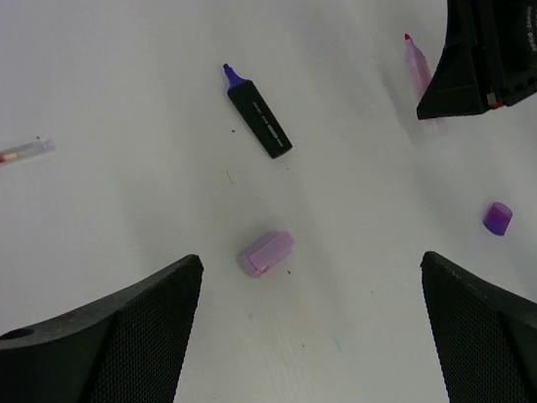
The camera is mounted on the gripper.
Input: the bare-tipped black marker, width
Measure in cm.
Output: 2.5 cm.
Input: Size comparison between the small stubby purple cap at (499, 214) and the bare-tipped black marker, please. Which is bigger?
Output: The bare-tipped black marker.
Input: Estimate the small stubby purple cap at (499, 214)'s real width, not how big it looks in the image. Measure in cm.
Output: 2.5 cm.
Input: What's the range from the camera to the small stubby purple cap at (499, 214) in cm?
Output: 42.8 cm.
